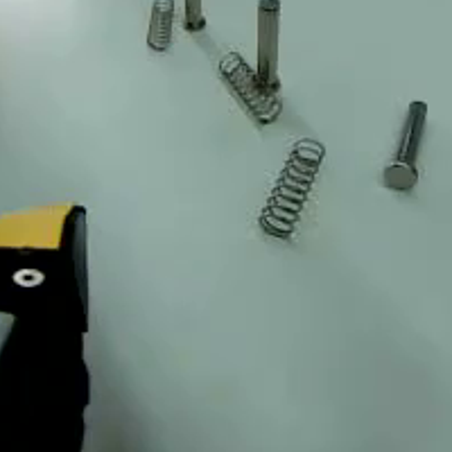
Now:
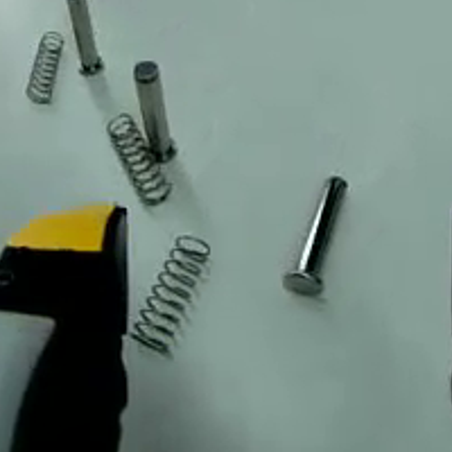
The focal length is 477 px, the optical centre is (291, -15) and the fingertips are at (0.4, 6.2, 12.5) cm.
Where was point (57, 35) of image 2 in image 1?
out of view
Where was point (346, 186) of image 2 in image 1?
[426, 111]
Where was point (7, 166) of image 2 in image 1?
[126, 98]
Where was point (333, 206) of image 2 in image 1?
[418, 123]
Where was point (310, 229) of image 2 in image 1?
[402, 136]
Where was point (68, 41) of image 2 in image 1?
[178, 1]
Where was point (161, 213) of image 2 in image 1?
[272, 130]
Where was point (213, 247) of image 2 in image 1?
[326, 147]
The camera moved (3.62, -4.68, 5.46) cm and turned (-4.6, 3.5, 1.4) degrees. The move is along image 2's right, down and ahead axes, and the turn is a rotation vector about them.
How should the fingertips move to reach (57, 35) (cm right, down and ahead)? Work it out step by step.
In image 1: out of view, so can't triangulate
Depth by eye ≈ 28.8 cm
Right of the camera ≈ -15.5 cm
Down from the camera ≈ 3.3 cm
From the fingertips = (right, down, depth) − fingertips = (-15.5, 3.3, 28.8) − (0.4, 6.2, 12.5) = (-15.9, -2.9, 16.3) cm
Between the fingers? no
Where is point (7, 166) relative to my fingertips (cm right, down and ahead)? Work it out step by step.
In image 1: (126, 98)
Lens distortion: too large to triangulate
Depth by eye ≈ 20.3 cm
Right of the camera ≈ -14.7 cm
Down from the camera ≈ 9.4 cm
From the fingertips = (right, down, depth) − fingertips = (-14.7, 9.4, 20.3) − (0.4, 6.2, 12.5) = (-15.1, 3.2, 7.8) cm
Between the fingers? no
